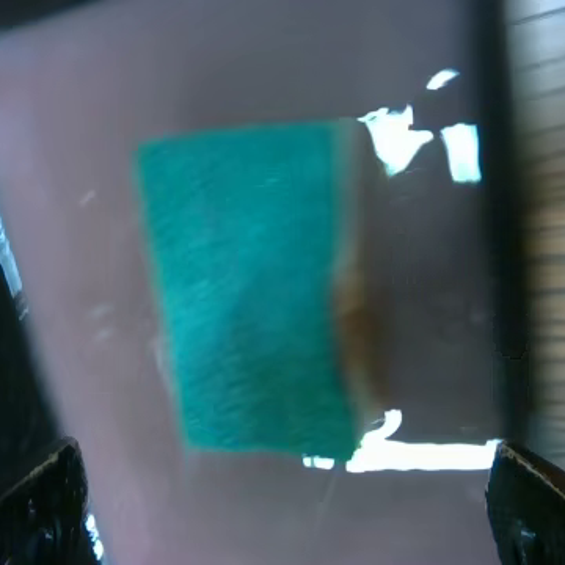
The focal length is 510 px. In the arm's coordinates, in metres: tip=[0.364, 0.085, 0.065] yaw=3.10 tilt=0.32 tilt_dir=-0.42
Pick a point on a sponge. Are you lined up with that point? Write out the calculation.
Sponge: at (251, 190)
Where the gripper would land: (330, 368)
Offset right in the picture ~ -0.021 m
Offset up in the picture ~ 0.045 m
Picture right, in the arm's axes = (cos(yaw), sin(yaw)) = (cos(3.10), sin(3.10)) = (-0.999, 0.042)
Picture up, in the arm's axes = (-sin(yaw), cos(yaw)) = (-0.042, -0.999)
Move = offset right * picture right + offset up * picture up = -0.021 * (-0.999, 0.042) + 0.045 * (-0.042, -0.999) = (0.019, -0.046) m
Goal = tip + move = (0.364, 0.085) + (0.019, -0.046) = (0.383, 0.039) m
Length of the move = sqrt(0.019**2 + (-0.046)**2) = 0.050 m
Lined up (within 0.02 m)? 0.050 >= 0.02, so no
